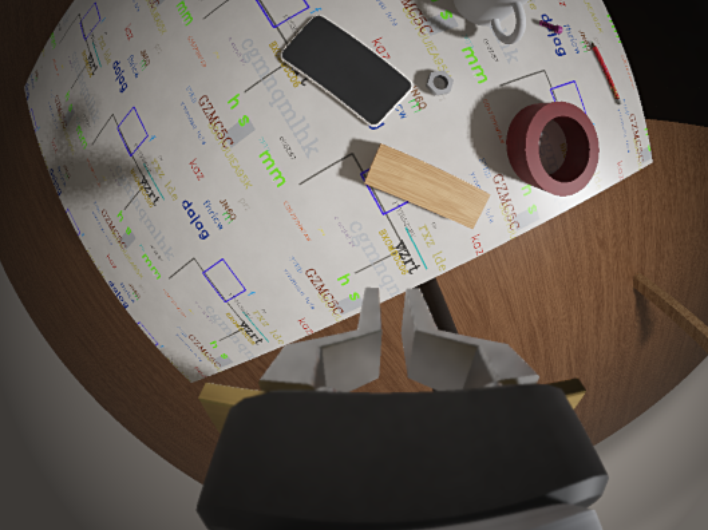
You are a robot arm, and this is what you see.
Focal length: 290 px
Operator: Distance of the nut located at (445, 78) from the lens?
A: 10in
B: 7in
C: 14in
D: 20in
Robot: A
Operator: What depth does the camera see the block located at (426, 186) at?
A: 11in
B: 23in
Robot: A
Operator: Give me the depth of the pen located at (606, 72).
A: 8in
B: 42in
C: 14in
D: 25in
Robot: A
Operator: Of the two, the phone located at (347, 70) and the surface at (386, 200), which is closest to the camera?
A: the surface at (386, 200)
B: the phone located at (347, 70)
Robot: B
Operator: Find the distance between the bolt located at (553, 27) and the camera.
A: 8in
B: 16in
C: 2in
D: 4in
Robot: A
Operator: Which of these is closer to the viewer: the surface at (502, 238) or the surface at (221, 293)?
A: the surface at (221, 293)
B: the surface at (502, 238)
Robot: B
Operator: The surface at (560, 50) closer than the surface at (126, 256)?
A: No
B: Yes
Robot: B
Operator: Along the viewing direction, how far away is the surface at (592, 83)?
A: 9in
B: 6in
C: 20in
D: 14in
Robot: A
